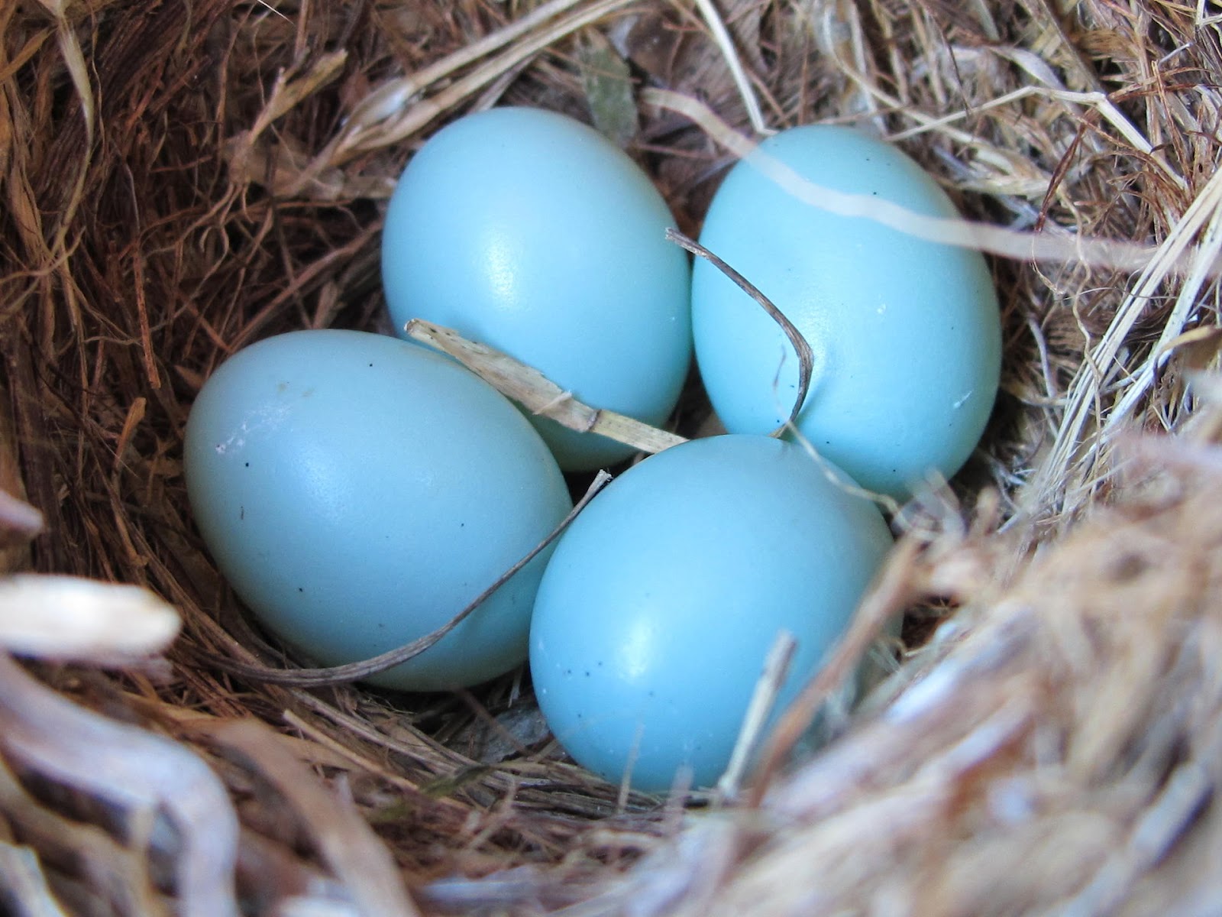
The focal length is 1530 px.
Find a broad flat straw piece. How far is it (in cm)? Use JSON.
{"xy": [539, 389], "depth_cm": 8.2}
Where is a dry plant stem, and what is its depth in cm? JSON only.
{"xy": [409, 647], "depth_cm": 7.3}
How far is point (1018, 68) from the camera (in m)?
0.087
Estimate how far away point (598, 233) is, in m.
0.083
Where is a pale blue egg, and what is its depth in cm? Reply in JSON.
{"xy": [372, 503], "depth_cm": 7.3}
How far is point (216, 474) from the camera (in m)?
0.075
